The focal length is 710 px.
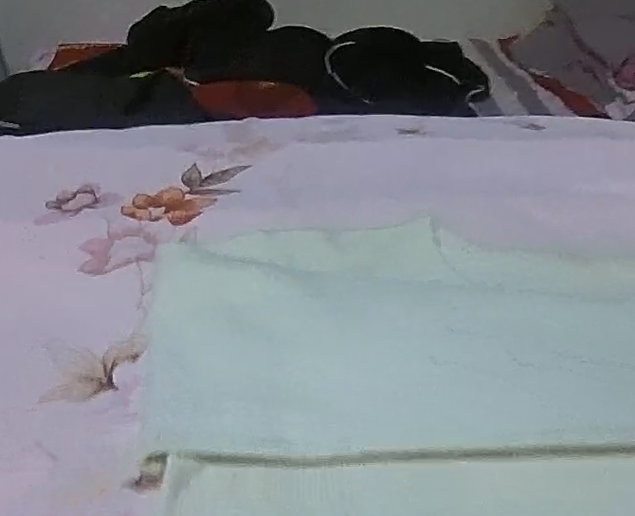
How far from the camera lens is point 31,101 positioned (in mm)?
1079

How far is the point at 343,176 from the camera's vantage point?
46.3 cm

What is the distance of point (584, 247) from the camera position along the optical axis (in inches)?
15.44

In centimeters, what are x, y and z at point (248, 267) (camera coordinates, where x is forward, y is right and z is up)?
(37.3, -3.6, -0.5)

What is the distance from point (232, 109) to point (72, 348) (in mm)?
889

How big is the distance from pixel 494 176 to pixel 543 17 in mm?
1605

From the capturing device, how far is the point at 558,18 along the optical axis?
1.67 metres

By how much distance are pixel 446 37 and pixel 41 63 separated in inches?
42.06

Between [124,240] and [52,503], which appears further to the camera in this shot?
[124,240]

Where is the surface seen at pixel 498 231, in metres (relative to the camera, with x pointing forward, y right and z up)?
(0.404, 0.105, 0.017)

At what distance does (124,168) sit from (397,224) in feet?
0.67

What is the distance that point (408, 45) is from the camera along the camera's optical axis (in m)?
1.27

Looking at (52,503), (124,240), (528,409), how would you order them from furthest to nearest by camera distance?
(124,240)
(528,409)
(52,503)

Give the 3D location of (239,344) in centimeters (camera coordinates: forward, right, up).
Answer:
(32.3, -3.6, -4.0)

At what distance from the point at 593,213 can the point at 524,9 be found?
1.64m

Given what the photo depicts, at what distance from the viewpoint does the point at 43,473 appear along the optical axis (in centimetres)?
26.0

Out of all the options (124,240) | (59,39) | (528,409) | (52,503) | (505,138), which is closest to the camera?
(52,503)

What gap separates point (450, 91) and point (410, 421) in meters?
1.09

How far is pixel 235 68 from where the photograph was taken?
1295mm

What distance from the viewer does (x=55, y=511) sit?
244 millimetres

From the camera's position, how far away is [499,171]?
0.47m

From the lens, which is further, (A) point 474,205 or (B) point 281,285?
(A) point 474,205

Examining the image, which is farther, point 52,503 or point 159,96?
point 159,96
